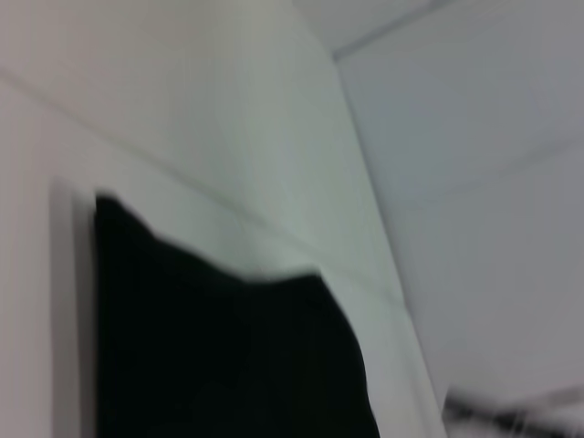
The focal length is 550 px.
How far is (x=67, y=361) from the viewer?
287 mm

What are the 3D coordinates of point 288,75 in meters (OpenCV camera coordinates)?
(0.005, -0.228, 0.865)

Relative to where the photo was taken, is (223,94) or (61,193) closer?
(61,193)

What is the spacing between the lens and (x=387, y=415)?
66.5 cm

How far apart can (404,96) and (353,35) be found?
165mm

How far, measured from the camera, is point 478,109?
3.209ft

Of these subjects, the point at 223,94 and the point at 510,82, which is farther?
the point at 510,82

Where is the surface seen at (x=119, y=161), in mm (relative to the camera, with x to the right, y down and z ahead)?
(-118, -43, 395)

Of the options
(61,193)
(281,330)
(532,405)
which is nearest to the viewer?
(61,193)

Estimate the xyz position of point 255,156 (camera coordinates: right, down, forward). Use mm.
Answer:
(-33, -74, 621)

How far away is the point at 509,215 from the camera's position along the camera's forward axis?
2.953 feet

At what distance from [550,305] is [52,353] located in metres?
0.75

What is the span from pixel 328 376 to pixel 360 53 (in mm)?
800

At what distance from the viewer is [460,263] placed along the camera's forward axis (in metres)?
0.93

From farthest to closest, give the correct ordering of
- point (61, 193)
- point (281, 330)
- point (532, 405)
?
point (532, 405), point (281, 330), point (61, 193)

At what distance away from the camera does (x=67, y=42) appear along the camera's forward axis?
39.9cm

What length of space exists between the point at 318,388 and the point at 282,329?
68mm

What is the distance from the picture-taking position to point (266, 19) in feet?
2.89

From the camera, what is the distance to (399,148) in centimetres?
104.9

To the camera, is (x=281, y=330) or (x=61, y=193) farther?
(x=281, y=330)

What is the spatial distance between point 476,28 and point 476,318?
0.53 m

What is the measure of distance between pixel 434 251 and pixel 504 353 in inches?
7.78

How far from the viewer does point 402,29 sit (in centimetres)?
110.9
